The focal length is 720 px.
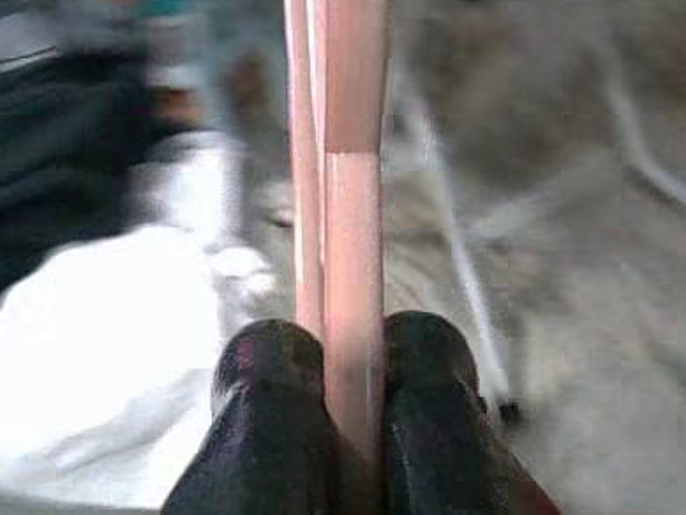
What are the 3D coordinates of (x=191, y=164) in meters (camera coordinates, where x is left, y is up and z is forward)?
(0.087, 0.053, 0.407)

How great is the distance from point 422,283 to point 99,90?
85.0cm

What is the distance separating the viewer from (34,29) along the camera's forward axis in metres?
0.36

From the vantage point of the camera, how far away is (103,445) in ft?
0.95

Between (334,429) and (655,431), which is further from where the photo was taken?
(655,431)

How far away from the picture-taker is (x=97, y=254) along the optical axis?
0.33 metres

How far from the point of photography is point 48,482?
288 millimetres

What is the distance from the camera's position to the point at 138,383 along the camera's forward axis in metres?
0.29

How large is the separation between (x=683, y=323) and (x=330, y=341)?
105.3cm

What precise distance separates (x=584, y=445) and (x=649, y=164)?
18.04 inches

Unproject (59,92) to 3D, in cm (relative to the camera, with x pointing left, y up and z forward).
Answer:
(14.0, 8.1, 35.0)

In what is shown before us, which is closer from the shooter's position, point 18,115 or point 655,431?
point 18,115

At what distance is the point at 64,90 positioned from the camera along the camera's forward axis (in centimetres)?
35.1

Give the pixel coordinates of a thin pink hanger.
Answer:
(353, 154)

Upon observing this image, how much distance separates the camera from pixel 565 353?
1.01 metres

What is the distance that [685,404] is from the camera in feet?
3.02

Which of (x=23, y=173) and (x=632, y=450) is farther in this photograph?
(x=632, y=450)

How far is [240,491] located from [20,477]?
0.26m
